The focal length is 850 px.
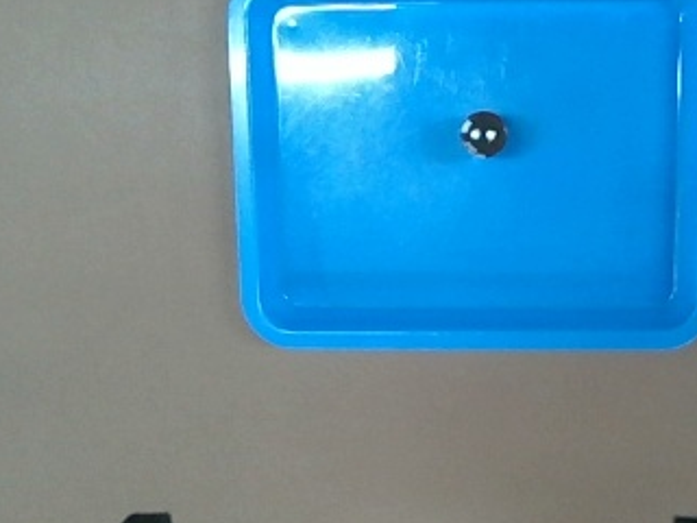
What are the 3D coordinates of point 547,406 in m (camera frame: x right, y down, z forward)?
(0.149, 0.108, 0.619)

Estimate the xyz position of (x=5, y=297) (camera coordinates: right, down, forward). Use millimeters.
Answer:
(-251, 26, 670)

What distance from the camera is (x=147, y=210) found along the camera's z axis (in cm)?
64.1

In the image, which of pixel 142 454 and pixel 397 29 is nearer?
pixel 397 29

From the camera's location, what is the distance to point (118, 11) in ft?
2.03

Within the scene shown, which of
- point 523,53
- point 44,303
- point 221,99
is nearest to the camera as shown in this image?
point 523,53

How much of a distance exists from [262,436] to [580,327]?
25.4 cm

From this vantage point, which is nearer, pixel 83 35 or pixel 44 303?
pixel 83 35

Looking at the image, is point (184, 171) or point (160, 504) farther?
point (160, 504)

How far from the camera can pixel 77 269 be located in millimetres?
658

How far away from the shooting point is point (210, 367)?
2.151 feet

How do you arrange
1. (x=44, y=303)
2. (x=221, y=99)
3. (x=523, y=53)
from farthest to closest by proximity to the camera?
(x=44, y=303), (x=221, y=99), (x=523, y=53)

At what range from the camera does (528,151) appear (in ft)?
1.93

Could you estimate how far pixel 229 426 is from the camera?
2.170 feet

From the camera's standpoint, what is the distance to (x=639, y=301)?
59.4 cm

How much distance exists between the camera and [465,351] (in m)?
0.62

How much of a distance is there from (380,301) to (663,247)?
210 mm

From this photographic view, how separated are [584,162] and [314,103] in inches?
7.73

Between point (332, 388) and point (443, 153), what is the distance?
19.4 centimetres

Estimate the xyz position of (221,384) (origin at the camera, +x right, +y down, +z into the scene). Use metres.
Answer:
(-0.093, 0.092, 0.657)

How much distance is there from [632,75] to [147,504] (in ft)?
1.60

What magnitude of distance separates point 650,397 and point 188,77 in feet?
1.34

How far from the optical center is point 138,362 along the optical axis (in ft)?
2.18
